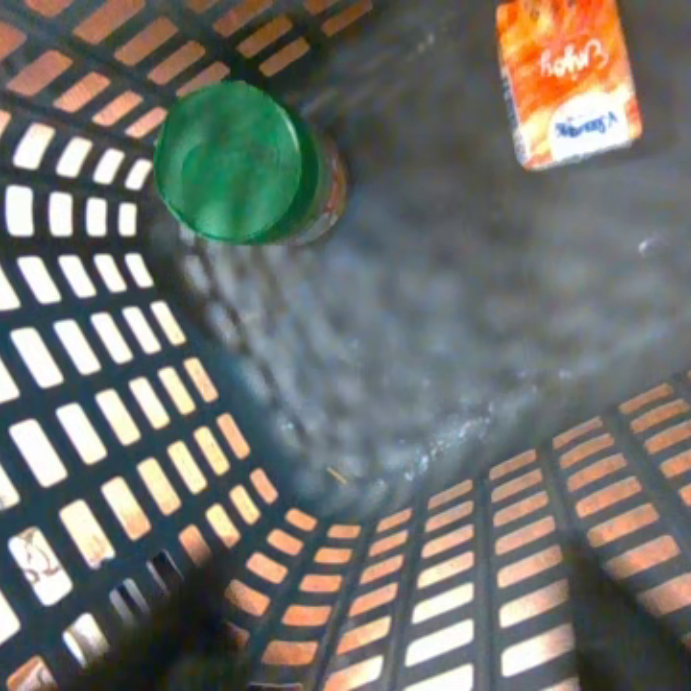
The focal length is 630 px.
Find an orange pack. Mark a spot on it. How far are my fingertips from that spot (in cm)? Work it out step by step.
Where the fingertips would meet: pixel (395, 567), depth: about 9.5 cm
Orange pack: pixel (567, 75), depth: about 30.4 cm
Forward = object depth - fingertip depth = 30.4 - 9.5 = 20.9 cm
Right of the fingertips: about 8.2 cm
Down from the fingertips: about -16.7 cm
Straight-line distance = sqrt(forward^2 + right^2 + down^2) = sqrt(20.9^2 + 8.2^2 + (-16.7)^2) = 28.0 cm
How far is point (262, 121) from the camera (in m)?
0.249
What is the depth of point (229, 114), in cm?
25.0
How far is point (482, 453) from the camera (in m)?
0.350
